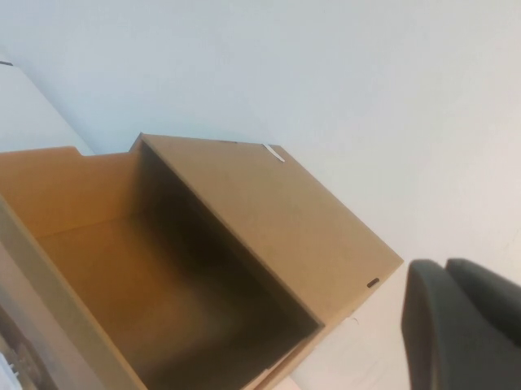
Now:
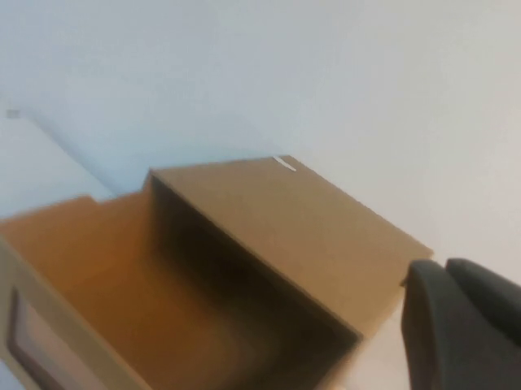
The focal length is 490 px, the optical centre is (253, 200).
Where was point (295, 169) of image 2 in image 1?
[283, 159]
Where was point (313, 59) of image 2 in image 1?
[318, 54]
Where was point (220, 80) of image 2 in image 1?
[223, 60]
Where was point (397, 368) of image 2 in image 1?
[350, 368]
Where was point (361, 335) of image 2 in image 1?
[323, 325]
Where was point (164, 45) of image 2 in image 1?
[172, 16]
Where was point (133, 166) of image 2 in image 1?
[122, 131]
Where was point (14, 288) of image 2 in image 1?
out of view
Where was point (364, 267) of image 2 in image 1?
[335, 263]
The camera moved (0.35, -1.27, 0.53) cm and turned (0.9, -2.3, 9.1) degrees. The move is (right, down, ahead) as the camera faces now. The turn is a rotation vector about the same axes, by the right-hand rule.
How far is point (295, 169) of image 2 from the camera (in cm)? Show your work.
Same point in image 1: (283, 159)
Lens distortion: small
Without the rotation = (283, 159) rotated by (-0.9, 2.3, -9.1) degrees = (296, 161)
Parallax in y = 161 - 169 = -8 px, too small to triangulate
Depth ≈ 76.5 cm
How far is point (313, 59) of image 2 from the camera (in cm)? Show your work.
Same point in image 1: (318, 54)
Lens distortion: small
Without the rotation = (318, 54) rotated by (-0.9, 2.3, -9.1) degrees = (314, 52)
Parallax in y = 52 - 59 = -7 px, too small to triangulate
Depth ≈ 71.5 cm
